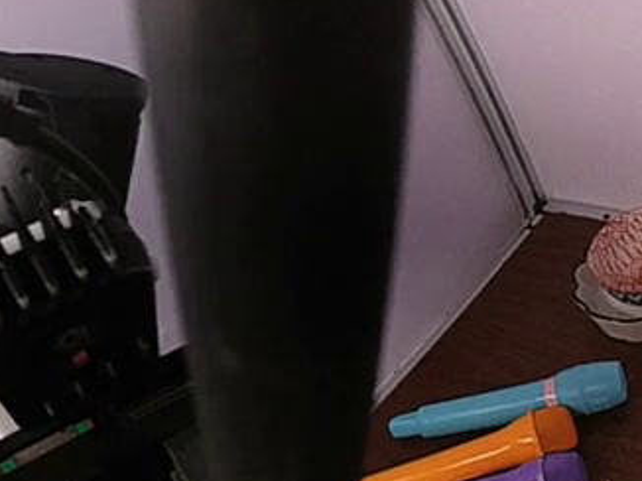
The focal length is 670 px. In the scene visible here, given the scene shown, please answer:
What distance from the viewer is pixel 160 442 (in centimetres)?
15.9

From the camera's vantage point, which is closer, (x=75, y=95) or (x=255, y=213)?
(x=255, y=213)

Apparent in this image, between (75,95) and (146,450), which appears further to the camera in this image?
(75,95)

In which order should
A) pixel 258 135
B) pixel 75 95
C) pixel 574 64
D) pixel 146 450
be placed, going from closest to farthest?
1. pixel 258 135
2. pixel 146 450
3. pixel 75 95
4. pixel 574 64

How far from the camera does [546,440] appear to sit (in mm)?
519

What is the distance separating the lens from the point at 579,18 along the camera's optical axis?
620mm

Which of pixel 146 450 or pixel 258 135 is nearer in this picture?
pixel 258 135

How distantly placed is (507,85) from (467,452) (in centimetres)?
43.9

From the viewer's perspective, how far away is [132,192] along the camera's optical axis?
579 millimetres

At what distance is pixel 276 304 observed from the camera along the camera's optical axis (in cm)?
3.9

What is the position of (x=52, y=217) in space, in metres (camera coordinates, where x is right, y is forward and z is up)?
(-0.044, 0.103, 0.004)

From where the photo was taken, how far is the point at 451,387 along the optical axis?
678mm

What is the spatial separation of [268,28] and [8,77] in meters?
0.18

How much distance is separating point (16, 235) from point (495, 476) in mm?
506

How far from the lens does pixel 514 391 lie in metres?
0.58

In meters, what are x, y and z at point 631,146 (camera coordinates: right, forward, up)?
(0.344, 0.684, 0.104)

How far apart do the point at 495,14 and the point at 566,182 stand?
0.24 metres

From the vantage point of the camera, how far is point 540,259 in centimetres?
75.6

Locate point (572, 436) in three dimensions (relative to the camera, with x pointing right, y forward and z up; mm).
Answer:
(213, 522, -163)

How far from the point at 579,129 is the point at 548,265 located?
161 mm

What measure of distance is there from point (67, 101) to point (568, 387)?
49.6cm

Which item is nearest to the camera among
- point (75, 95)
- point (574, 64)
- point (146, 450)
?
point (146, 450)

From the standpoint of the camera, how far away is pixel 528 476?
1.629ft
